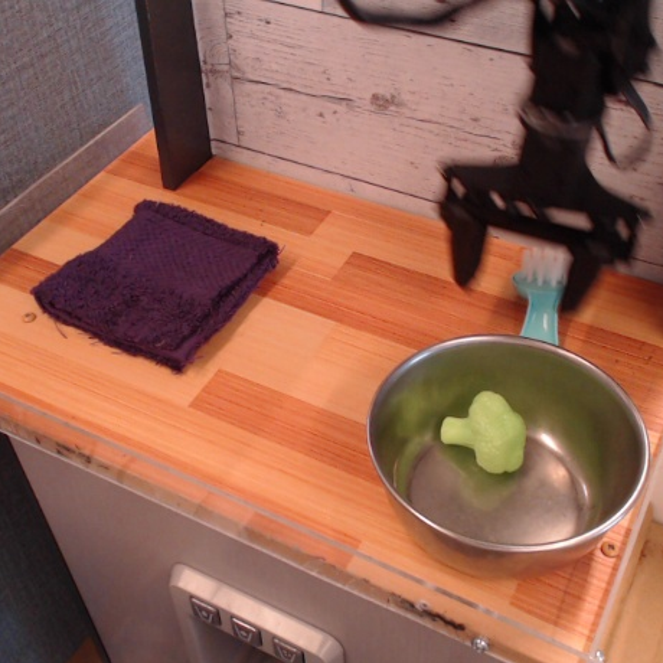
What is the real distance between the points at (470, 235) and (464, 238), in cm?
0.4
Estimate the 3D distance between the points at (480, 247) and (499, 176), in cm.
5.1
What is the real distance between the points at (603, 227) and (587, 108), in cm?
6.7
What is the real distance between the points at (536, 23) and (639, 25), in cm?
4.3
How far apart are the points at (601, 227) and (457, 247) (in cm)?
7.3
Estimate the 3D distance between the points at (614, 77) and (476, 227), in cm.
10.2
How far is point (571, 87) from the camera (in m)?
0.38
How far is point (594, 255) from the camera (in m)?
0.43
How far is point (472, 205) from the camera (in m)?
0.44
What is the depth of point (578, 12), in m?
0.39
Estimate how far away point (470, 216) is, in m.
0.44
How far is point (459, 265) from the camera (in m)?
0.47
